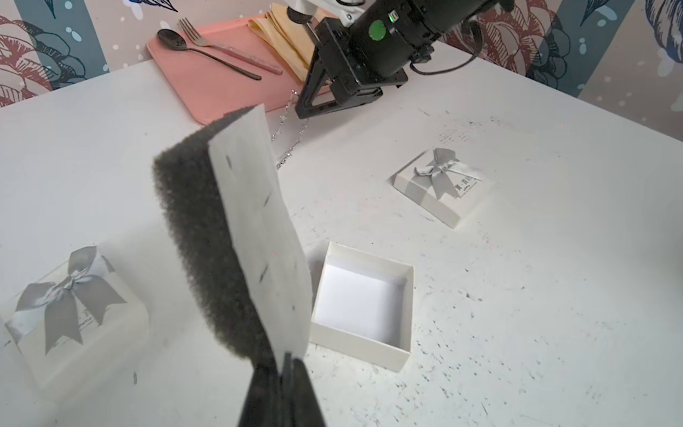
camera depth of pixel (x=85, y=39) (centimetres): 46.8
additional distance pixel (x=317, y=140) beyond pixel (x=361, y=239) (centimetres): 8.6
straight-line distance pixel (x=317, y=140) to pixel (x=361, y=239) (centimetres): 14.7
